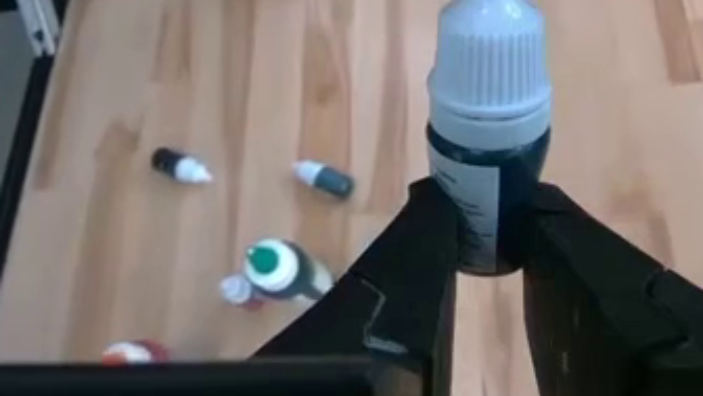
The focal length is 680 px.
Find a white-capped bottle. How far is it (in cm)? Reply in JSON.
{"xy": [490, 95], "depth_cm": 9.0}
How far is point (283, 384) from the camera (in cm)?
3.5
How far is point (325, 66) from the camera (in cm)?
55.8
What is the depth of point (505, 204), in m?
0.097
